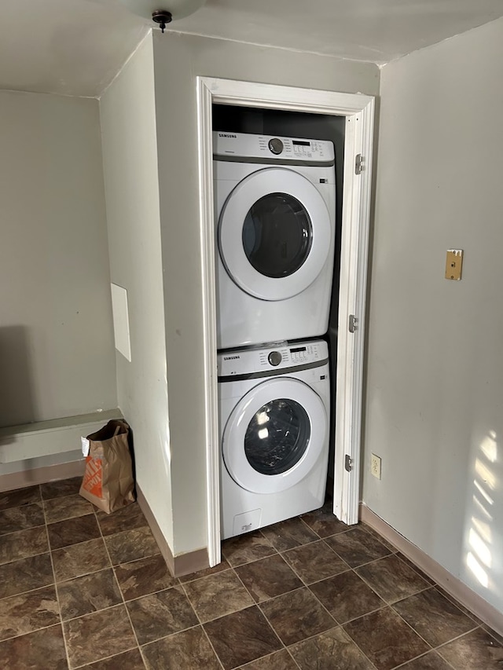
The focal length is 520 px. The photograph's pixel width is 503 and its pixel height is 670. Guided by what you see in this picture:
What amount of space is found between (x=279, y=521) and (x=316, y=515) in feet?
0.65

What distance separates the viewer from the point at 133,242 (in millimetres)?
2285

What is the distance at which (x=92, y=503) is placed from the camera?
2654 mm

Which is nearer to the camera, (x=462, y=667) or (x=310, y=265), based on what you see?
(x=462, y=667)

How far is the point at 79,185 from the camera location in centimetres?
273

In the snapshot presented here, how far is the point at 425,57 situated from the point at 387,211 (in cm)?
57

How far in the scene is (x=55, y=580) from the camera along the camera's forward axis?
6.91ft

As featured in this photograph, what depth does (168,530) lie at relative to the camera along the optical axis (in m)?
2.14

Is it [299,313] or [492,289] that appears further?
[299,313]

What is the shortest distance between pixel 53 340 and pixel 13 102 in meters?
1.20

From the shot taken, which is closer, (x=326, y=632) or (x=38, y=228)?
(x=326, y=632)

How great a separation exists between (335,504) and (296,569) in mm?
439

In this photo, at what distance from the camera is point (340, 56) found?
6.61ft

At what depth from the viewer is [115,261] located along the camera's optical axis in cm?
272

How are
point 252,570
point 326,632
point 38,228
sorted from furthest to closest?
point 38,228 → point 252,570 → point 326,632

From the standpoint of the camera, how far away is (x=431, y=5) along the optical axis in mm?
1543

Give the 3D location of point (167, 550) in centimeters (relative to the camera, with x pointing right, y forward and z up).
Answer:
(-35, 217, -90)

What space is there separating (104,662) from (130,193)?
1.77 metres

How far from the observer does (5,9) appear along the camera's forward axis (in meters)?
1.54

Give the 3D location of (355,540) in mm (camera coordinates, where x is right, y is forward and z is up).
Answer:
(472, 2355, -931)

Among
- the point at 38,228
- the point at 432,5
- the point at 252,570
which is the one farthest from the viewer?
the point at 38,228

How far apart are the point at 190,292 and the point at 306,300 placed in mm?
611

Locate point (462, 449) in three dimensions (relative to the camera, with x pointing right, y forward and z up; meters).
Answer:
(0.77, 1.90, -0.42)
